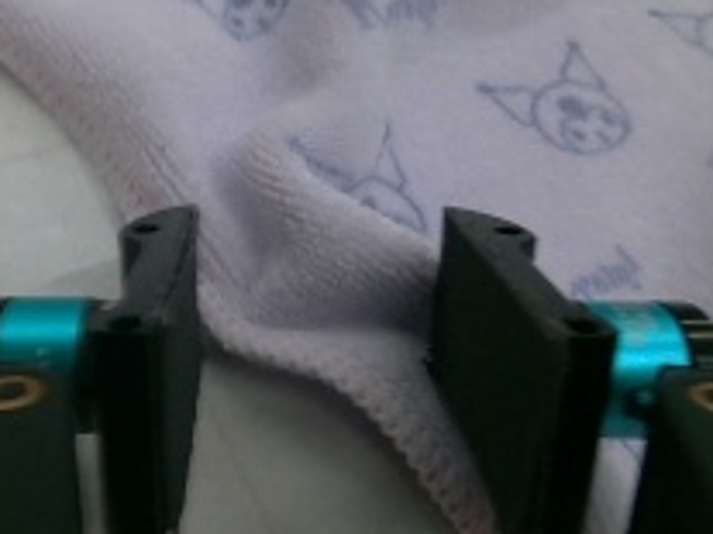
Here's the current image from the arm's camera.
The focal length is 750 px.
Query: Find which of the spot at pixel (325, 94) and the spot at pixel (697, 170) lies farther from the camera.
Result: spot at pixel (697, 170)
Query: Depth reading at the spot at pixel (401, 239), in cm? A rough figure will do. Just the number.
Result: 10
Query: closest to cam between the spot at pixel (139, 377) and the spot at pixel (359, 463)?
Result: spot at pixel (139, 377)
Query: What distance is the spot at pixel (466, 311) from the camera at, in cm? A rough figure will do. Just the number.
Result: 9
Query: In this picture, how far from the camera is the spot at pixel (549, 366), in cm? A rough figure will do. Just the number.
Result: 7
Query: how far between the spot at pixel (359, 463) and the spot at pixel (697, 170)
Give it in cm. A rough figure will do. Just the number.
Result: 9
